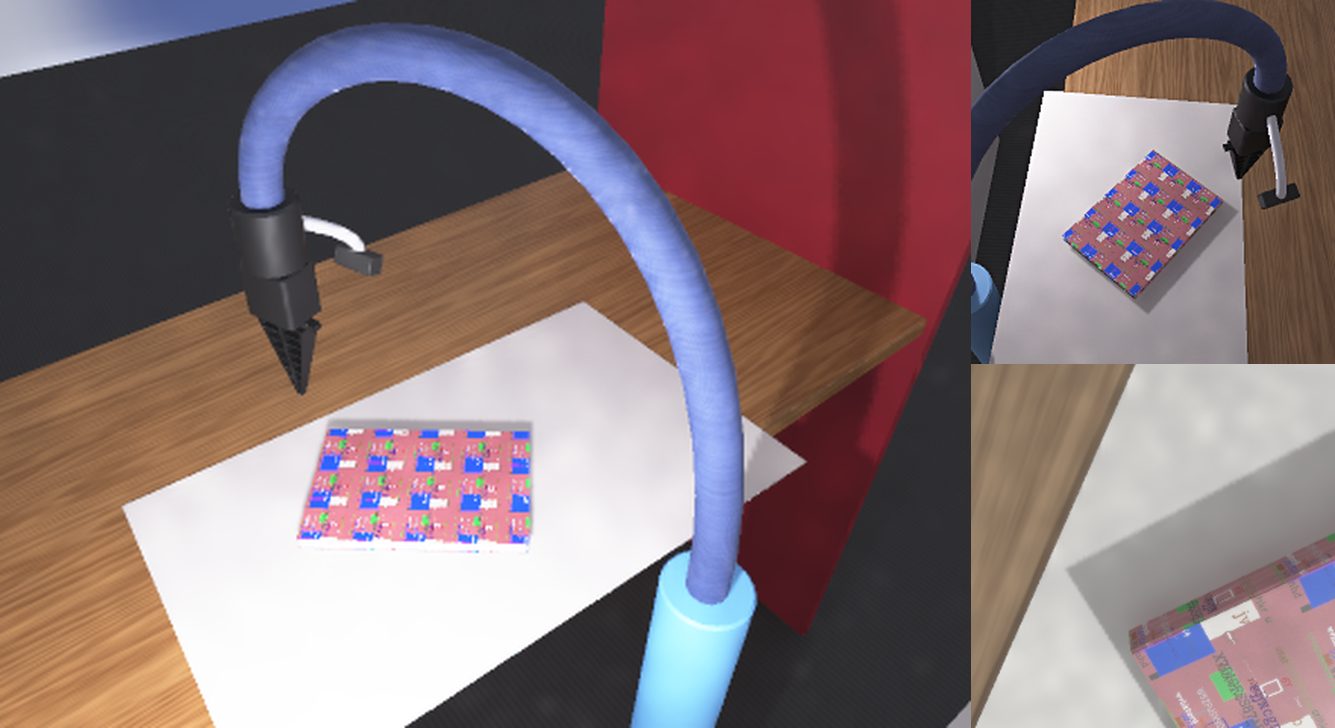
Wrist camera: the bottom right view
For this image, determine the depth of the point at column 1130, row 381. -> Around 16.9 cm.
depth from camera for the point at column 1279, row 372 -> Around 17.3 cm.
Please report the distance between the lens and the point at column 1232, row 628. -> Around 18.6 cm.
